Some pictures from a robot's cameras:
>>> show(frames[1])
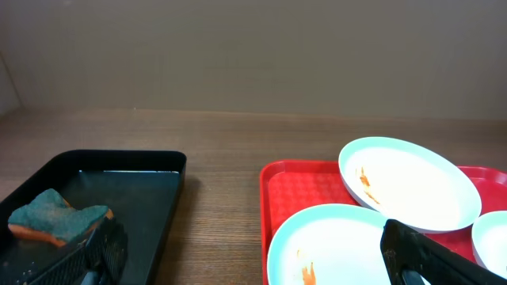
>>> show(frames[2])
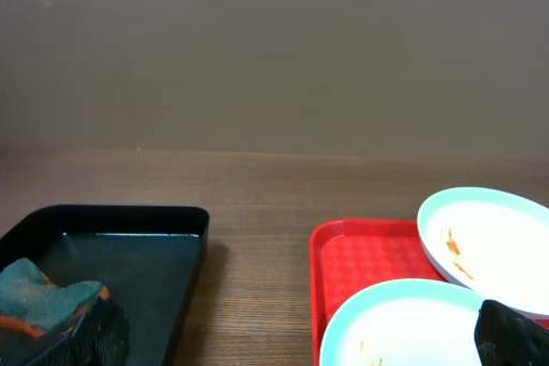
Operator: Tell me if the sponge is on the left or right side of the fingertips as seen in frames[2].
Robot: Left
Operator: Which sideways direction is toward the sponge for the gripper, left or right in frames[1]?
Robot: Left
